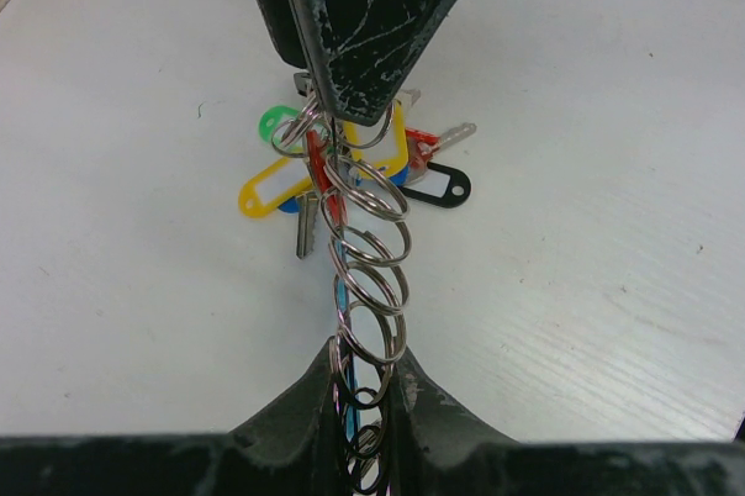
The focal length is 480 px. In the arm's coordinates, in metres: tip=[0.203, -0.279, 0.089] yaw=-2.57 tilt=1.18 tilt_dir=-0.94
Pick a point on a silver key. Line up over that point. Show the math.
Silver key: at (301, 254)
Where the gripper would land: (393, 374)
Gap right in the picture ≈ -0.044 m
Gap up in the picture ≈ 0.059 m
Picture right, in the arm's axes = (cos(yaw), sin(yaw)) = (cos(-2.57), sin(-2.57)) = (-0.841, -0.541)
Picture up, in the arm's axes = (-sin(yaw), cos(yaw)) = (0.541, -0.841)
Move = gap right × picture right + gap up × picture up = -0.044 × (-0.841, -0.541) + 0.059 × (0.541, -0.841) = (0.069, -0.026) m
Goal = tip + move = (0.203, -0.279) + (0.069, -0.026) = (0.272, -0.305) m
Distance to move = √(0.069² + (-0.026)²) = 0.074 m
Already lined up (within 0.02 m)? 0.074 ≥ 0.02, so no
